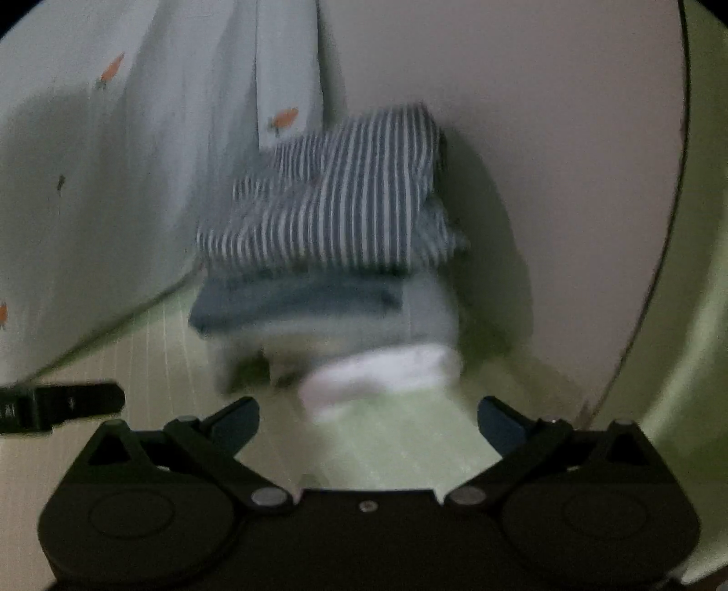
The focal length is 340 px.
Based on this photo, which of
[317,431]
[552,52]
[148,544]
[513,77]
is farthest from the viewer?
[317,431]

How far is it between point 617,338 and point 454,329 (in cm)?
19.2

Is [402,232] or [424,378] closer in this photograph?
[402,232]

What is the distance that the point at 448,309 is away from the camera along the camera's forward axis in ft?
1.231

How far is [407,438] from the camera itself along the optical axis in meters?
0.349

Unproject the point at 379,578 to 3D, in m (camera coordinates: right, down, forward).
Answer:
(0.001, 0.037, 0.036)

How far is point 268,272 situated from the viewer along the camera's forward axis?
0.322m

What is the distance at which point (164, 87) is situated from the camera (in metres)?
0.370

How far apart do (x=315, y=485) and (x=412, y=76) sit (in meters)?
0.519

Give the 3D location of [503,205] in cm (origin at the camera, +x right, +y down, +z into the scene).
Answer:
(15.8, -13.2, 37.1)

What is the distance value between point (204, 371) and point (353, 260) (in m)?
0.318

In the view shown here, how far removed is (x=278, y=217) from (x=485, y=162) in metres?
0.250

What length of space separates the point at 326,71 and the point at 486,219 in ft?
1.359

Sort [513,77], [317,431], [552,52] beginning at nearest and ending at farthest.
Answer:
[552,52] → [513,77] → [317,431]

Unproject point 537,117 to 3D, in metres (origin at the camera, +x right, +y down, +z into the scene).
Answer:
(0.169, -0.201, 0.272)

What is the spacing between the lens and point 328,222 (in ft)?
0.956

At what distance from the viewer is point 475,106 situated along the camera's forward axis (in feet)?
1.081

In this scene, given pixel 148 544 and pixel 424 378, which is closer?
pixel 148 544

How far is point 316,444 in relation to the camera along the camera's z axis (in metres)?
0.355

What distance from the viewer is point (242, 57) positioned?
0.416 meters

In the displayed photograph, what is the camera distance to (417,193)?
11.58 inches

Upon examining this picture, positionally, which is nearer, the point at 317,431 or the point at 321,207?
the point at 321,207
